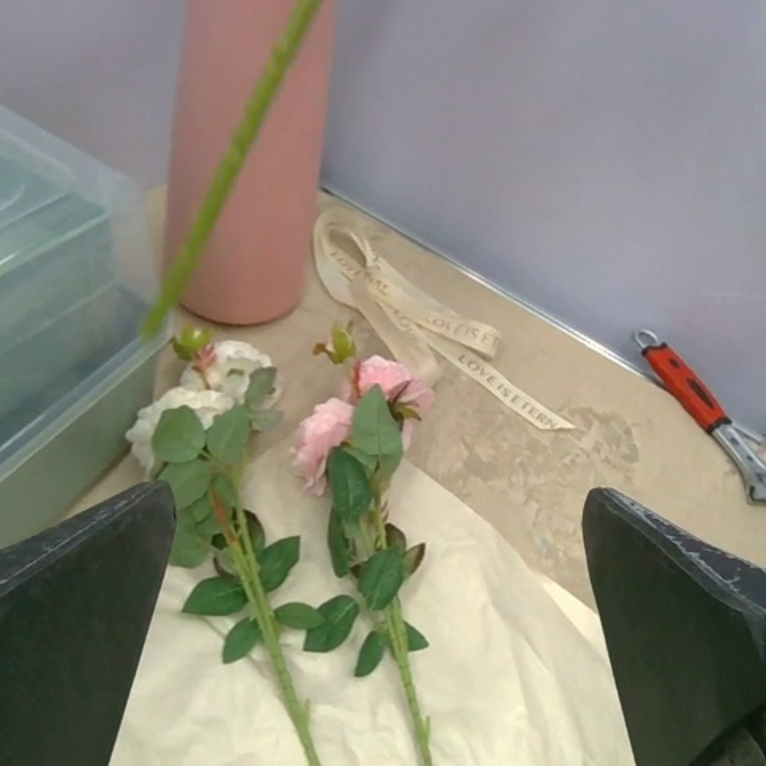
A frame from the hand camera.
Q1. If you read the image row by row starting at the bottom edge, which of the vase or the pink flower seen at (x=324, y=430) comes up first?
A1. the pink flower

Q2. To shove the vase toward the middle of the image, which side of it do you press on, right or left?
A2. left

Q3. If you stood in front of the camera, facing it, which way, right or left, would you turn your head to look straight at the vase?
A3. right

